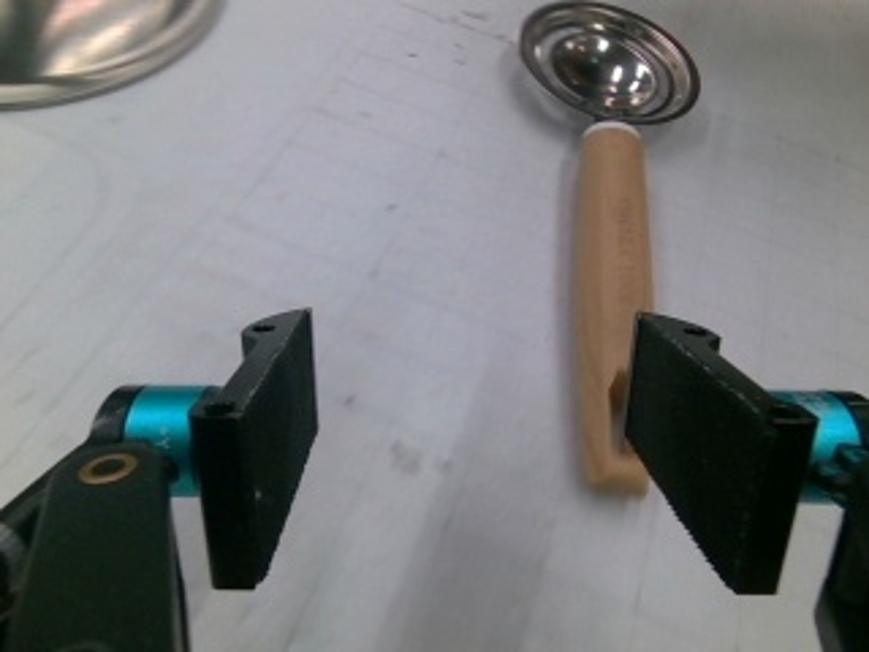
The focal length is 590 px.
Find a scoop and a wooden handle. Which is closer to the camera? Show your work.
Scoop: pixel (612, 66), depth ≈ 23.0 cm
Wooden handle: pixel (612, 248), depth ≈ 17.3 cm
Compare the depths: 17.3 < 23.0
Closer: wooden handle
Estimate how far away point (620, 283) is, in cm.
16.7
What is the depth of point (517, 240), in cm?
19.4
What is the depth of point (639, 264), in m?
0.171
